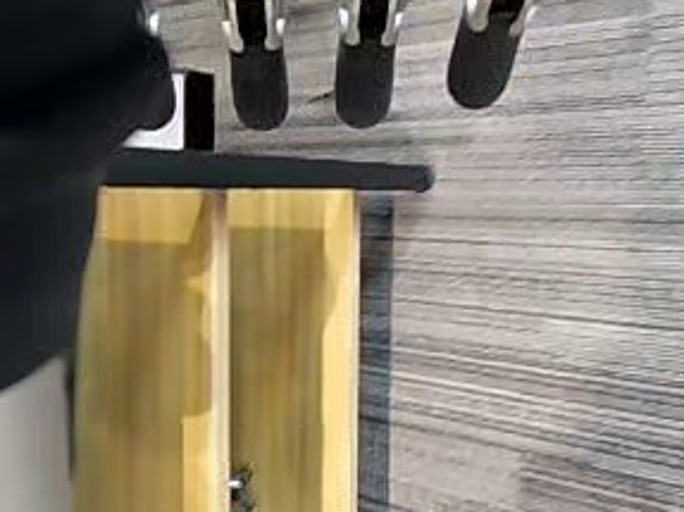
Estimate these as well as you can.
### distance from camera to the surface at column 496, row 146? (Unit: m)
Close to 0.667 m.

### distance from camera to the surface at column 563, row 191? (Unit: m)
Close to 0.644 m.

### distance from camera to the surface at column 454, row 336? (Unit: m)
Close to 0.695 m.

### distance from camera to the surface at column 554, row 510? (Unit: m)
Close to 0.667 m.

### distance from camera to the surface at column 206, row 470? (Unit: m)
Close to 0.479 m.

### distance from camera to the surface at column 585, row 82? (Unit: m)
Close to 0.630 m.

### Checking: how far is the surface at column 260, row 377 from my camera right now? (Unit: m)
Maybe 0.676 m.

